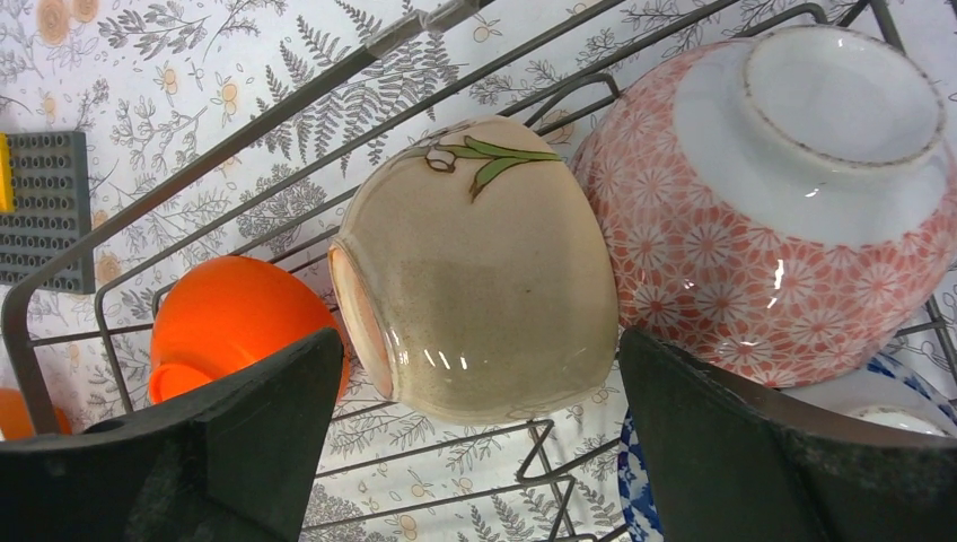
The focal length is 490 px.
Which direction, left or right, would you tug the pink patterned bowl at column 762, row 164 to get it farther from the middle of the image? Right
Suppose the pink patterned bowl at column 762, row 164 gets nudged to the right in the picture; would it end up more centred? No
